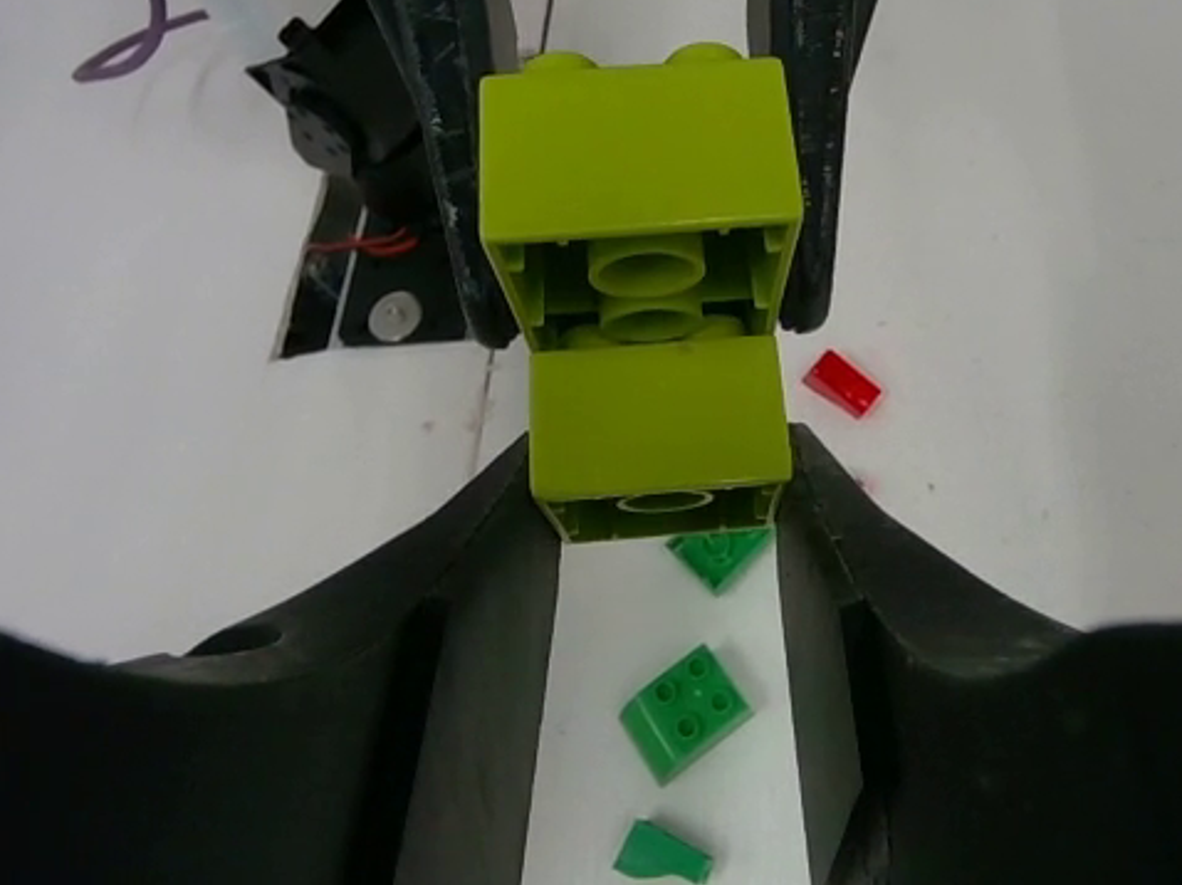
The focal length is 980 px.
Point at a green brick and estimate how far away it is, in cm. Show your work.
Location: (688, 710)
Endpoints: (638, 749), (728, 678)
Span in pixels = √((728 − 638)² + (749 − 678)²) = 115 px
Real span ≈ 4.6 cm
Distance = focal length × real span / span in pixels = 980 × 4.6 / 115 = 39.2 cm
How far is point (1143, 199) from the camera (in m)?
0.48
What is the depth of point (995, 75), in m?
0.53
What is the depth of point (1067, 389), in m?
0.44
